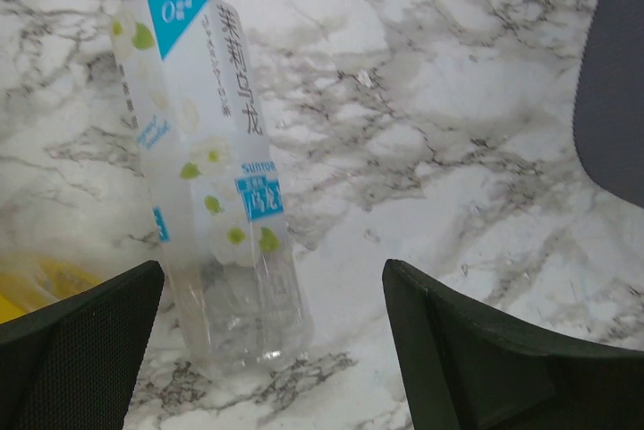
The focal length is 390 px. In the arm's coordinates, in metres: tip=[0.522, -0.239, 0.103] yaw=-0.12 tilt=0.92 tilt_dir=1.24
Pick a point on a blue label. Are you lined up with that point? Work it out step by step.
Blue label: at (156, 210)
Spot straight below the gripper: (259, 262)
Offset right in the picture ≈ -0.044 m
Offset up in the picture ≈ 0.024 m
Picture right, in the arm's axes = (cos(yaw), sin(yaw)) = (cos(-0.12), sin(-0.12)) = (0.993, -0.120)
Picture up, in the arm's axes = (-sin(yaw), cos(yaw)) = (0.120, 0.993)
Move = offset right * picture right + offset up * picture up = -0.044 * (0.993, -0.120) + 0.024 * (0.120, 0.993) = (-0.041, 0.029) m
New position = tip + move = (0.522, -0.239) + (-0.041, 0.029) = (0.481, -0.210) m
Length of the move = sqrt((-0.041)^2 + 0.029^2) = 0.050 m
Lined up (within 0.02 m)? 0.050 >= 0.02, so no
